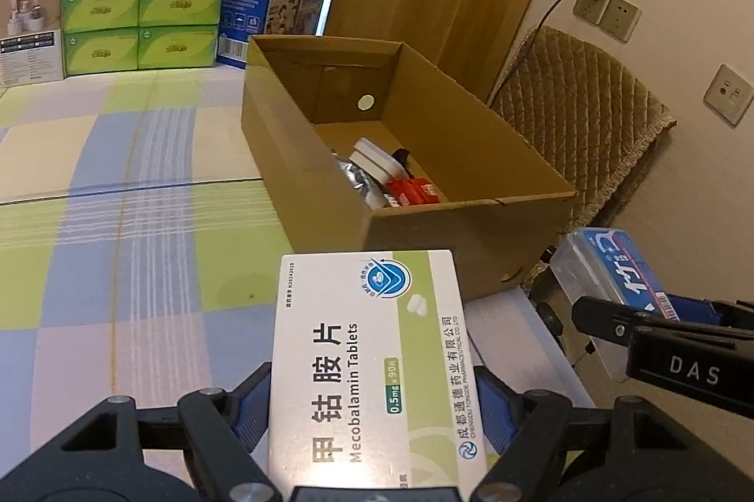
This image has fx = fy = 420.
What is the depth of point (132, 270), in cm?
32.6
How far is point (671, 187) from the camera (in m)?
0.657
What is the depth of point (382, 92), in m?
0.565
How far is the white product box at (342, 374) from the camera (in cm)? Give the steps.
True size ~ 6.7 cm
Edge pixels: (272, 373), (473, 376)
Size in pixels = sqrt((473 - 272)**2 + (376 - 373)**2) = 201 px
Distance from the camera = focal length * true size / size in pixels = 420 * 6.7 / 201 = 14.0 cm
